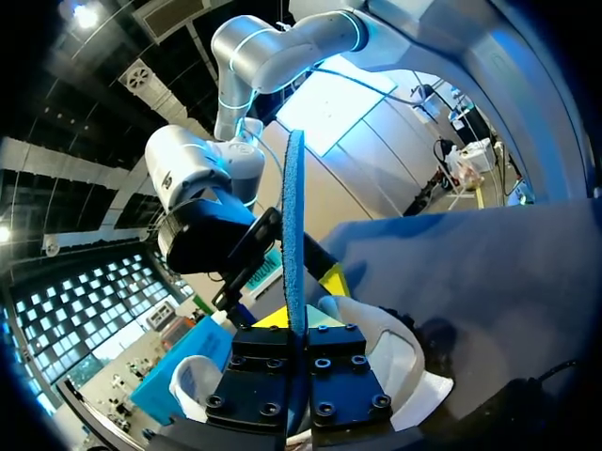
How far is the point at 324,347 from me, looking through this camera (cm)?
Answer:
6.8 centimetres.
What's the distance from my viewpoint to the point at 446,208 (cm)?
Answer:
156.5 centimetres.
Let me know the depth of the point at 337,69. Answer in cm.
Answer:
134.9 centimetres.
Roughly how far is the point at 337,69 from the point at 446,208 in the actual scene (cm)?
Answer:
168.6 centimetres.
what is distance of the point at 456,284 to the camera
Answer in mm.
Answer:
163 millimetres.
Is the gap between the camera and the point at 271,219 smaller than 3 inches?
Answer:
No.
